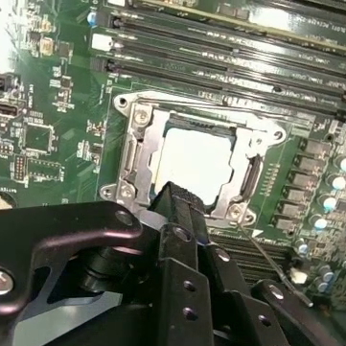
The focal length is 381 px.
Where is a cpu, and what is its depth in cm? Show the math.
Location: (200, 161)
Edges: (153, 155), (230, 174)
Size in pixels = sqrt((230 - 153)**2 + (174 - 155)**2) = 79 px
Actual size ~ 4.9 cm
Distance = focal length * actual size / size in pixels = 381 * 4.9 / 79 = 23.6 cm
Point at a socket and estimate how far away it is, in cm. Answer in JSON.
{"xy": [135, 144], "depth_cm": 22.4}
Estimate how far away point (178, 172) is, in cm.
23.0
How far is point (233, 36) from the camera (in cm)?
20.3
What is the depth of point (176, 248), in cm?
11.8
